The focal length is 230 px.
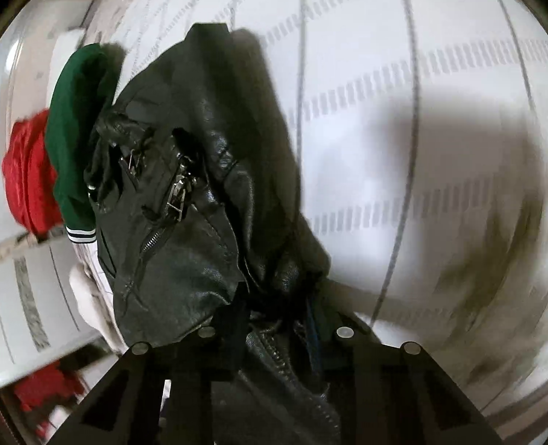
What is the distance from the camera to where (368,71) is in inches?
2.91

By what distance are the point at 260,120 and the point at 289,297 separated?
93 millimetres

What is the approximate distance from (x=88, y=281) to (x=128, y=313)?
0.622 metres

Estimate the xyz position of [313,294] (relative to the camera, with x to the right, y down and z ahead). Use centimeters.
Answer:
(1.8, 3.4, 10.0)

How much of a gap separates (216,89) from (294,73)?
0.044 meters

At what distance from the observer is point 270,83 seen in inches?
3.98

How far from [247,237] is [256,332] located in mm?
50

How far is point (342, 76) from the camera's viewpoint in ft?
0.266

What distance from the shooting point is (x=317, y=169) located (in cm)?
10.1

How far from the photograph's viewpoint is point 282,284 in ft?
0.350

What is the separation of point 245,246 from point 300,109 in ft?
0.235

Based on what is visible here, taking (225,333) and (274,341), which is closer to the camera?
(225,333)

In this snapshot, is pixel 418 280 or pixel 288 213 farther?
pixel 288 213

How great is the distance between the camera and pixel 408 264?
0.085 meters

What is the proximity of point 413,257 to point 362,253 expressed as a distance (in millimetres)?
25

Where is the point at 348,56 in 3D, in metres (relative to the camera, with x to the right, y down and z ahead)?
(0.033, -0.075, 0.076)

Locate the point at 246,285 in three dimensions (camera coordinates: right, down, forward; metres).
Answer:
(-0.014, 0.032, 0.111)

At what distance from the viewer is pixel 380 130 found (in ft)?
0.261

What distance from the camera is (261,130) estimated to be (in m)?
0.113

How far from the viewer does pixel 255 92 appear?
10.7 centimetres
